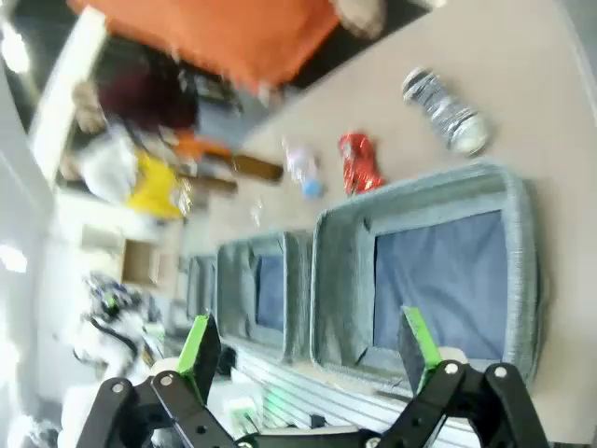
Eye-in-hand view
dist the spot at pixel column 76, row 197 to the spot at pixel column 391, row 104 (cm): 551.8
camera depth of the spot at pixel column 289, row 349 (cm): 51.2
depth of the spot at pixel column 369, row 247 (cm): 48.3
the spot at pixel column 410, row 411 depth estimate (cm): 7.9
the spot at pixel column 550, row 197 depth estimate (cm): 28.1
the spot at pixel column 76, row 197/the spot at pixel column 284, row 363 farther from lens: spot at pixel column 76, row 197
